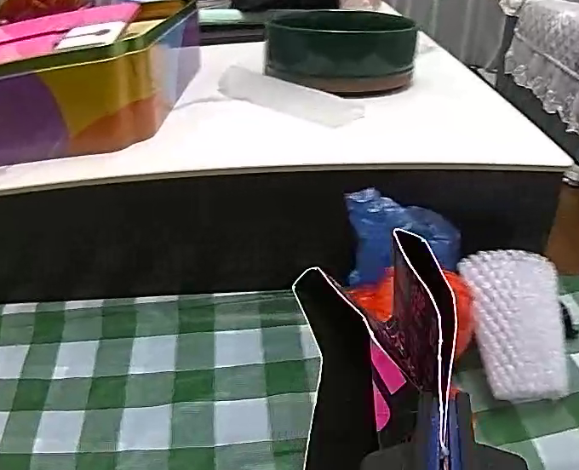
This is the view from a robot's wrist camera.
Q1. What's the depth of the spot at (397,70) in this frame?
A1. Around 43.7 centimeters.

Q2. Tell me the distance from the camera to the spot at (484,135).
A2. Close to 35.8 centimeters.

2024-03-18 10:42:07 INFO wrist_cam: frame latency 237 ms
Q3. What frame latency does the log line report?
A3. 237 ms

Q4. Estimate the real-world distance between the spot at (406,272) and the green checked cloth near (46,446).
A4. About 25.1 centimeters apart.

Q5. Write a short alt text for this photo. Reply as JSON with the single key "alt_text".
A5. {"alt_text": "A gripper near an open black item above a green and white checked cloth, with plastic bags and bubble wrap beside a white-topped surface."}

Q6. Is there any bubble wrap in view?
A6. Yes, there is.

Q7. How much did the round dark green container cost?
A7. Can't tell from the photo.

